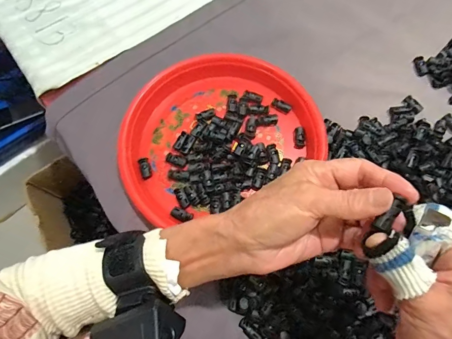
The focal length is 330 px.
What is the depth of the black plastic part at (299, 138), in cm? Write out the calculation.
Edges: (299, 126), (299, 148)
True span ≈ 3.0 cm
Span in pixels = 148 − 126 = 22 px
Depth = focal length × true span / span in pixels = 330 × 3.0 / 22 = 45.0 cm
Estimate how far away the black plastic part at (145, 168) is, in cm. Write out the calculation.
Edges: (141, 158), (148, 178)
True span ≈ 2.8 cm
Span in pixels = √((148 − 141)² + (178 − 158)²) = 21 px
Depth = focal length × true span / span in pixels = 330 × 2.8 / 21 = 44.0 cm
